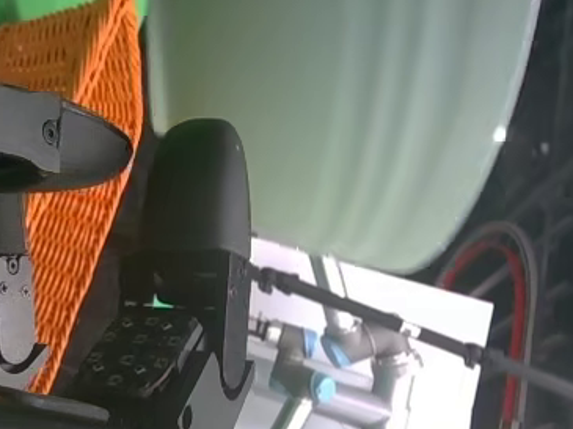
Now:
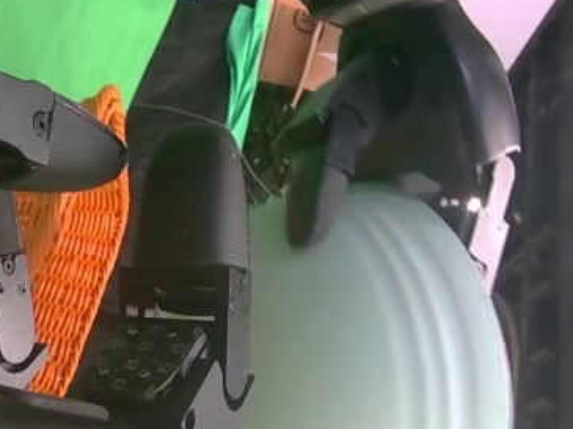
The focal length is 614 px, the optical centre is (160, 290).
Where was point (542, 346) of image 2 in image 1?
[561, 280]
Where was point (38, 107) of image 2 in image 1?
on the gripper
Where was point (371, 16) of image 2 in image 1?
out of view
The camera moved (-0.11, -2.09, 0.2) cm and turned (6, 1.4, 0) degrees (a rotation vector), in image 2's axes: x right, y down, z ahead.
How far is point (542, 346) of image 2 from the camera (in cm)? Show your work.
Match in image 1: (561, 280)
Lens distortion: too large to triangulate
Depth by eye ≈ 449.5 cm
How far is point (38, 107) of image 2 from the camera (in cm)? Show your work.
Match in image 1: it moves with the camera, so can't triangulate
Depth by eye ≈ 10.4 cm
